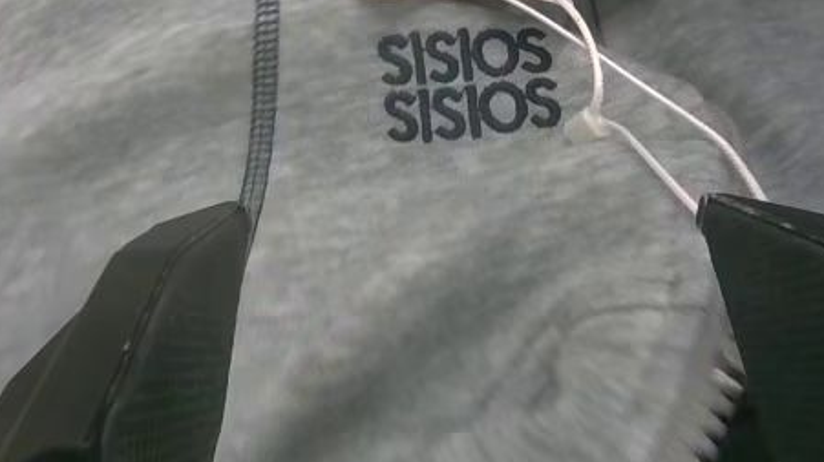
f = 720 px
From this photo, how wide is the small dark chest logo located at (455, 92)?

36mm

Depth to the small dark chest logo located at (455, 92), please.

165mm

